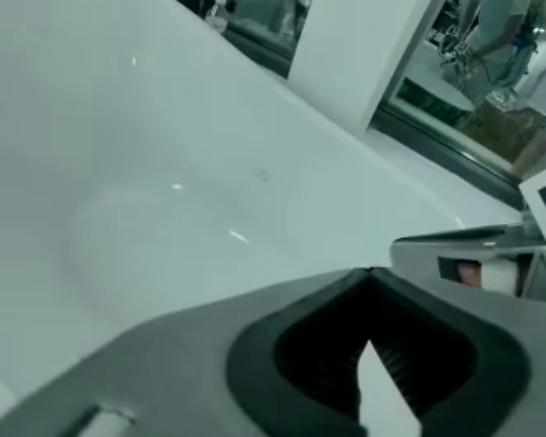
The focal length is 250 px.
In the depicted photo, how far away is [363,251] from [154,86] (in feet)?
2.37

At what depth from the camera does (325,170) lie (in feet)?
1.75

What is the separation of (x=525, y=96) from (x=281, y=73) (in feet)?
3.08

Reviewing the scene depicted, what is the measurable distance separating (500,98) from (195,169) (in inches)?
42.96

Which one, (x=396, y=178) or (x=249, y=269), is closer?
(x=396, y=178)

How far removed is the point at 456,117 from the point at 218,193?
0.90m

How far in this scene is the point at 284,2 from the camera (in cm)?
80.7

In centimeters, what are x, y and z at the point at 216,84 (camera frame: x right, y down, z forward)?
(-15.9, -32.0, 59.2)

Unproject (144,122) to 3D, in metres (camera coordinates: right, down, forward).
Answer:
(-0.404, -0.262, 0.740)

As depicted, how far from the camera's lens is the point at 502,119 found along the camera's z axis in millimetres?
601

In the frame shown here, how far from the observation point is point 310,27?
432 millimetres

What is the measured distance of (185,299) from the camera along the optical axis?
71.1 centimetres

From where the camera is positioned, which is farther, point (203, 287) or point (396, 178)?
point (203, 287)

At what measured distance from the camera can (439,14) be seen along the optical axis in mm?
515

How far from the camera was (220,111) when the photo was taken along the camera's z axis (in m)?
0.62

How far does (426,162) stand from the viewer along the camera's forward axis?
68.3 centimetres

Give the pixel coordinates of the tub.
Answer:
(89, 145)

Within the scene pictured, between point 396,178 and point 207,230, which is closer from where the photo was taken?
point 396,178
